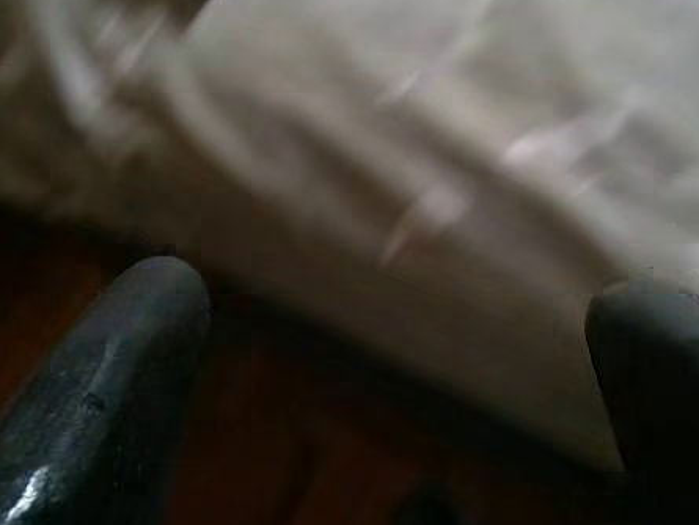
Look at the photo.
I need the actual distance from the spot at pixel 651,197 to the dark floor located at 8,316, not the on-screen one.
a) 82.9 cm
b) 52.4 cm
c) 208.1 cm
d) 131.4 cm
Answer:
a)
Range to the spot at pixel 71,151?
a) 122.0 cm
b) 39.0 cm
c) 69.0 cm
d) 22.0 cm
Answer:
b)
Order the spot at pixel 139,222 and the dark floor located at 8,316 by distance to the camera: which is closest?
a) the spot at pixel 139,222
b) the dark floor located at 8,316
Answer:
a)
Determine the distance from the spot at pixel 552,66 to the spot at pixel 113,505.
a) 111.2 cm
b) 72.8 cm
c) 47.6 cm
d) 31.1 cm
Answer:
d)
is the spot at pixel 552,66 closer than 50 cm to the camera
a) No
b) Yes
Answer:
b)
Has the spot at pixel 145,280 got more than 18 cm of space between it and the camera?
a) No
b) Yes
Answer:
a)
